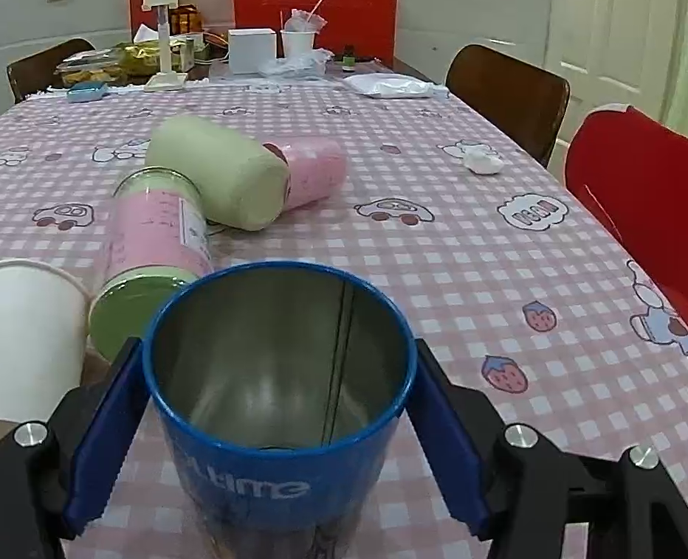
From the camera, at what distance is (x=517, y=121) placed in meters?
0.78

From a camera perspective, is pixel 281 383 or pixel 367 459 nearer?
pixel 367 459

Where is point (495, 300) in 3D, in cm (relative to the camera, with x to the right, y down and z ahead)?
(10.8, 1.6, 31.1)

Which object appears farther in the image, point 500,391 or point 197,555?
point 500,391

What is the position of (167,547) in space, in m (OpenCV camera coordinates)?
(-0.067, 0.114, 0.156)

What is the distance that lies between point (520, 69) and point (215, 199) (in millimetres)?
755

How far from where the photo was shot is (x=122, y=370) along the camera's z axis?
96mm

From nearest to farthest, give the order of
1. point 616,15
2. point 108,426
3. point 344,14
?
1. point 108,426
2. point 344,14
3. point 616,15

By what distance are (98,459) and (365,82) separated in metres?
0.77

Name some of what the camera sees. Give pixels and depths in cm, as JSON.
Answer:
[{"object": "table", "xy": [534, 266], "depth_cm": 35.0}, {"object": "blue cup", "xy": [275, 414], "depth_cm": 14.8}]

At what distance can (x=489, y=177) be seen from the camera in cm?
48.7

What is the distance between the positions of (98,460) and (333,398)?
0.260ft

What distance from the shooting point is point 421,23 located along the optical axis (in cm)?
120.3

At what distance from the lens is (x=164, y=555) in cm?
15.2

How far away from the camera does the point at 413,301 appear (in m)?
0.30

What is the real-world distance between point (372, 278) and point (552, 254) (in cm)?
16.9

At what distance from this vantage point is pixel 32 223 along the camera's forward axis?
33.7cm

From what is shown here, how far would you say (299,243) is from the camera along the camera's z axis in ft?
1.14
